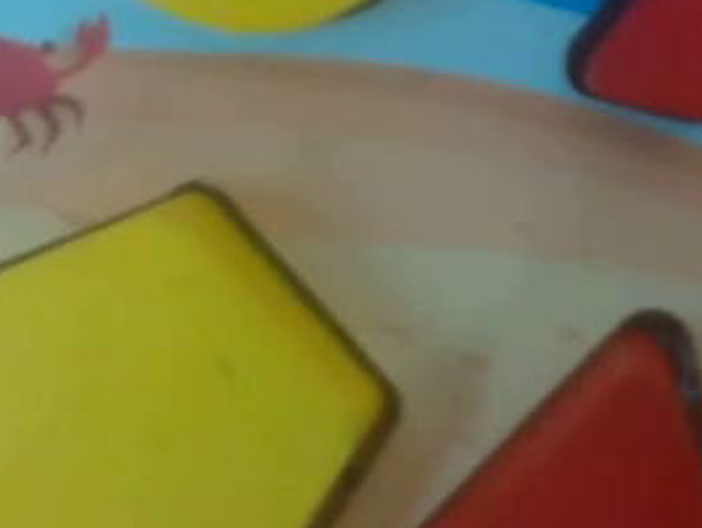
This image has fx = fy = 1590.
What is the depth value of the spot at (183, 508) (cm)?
13 cm
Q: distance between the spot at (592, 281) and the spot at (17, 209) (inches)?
2 in
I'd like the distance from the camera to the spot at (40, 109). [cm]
13 cm
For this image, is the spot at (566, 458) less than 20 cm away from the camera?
yep
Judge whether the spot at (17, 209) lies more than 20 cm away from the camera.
nope
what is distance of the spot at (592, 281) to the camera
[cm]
13 cm
